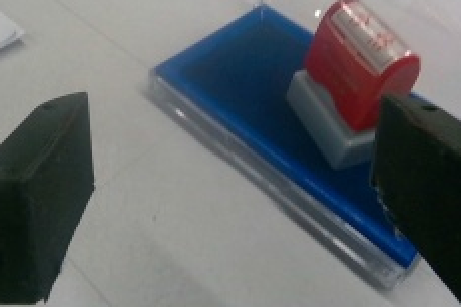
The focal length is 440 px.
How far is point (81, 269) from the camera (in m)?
0.158
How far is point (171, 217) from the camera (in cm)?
17.4
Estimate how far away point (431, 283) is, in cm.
16.5
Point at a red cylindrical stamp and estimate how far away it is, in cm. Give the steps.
Location: (361, 63)
Edge pixels: (327, 92), (390, 29)
Apparent size = sqrt((390 - 327)^2 + (92 - 29)^2) = 89 px
Actual size ≈ 3.3 cm
Depth = focal length * actual size / apparent size = 440 * 3.3 / 89 = 16.3 cm
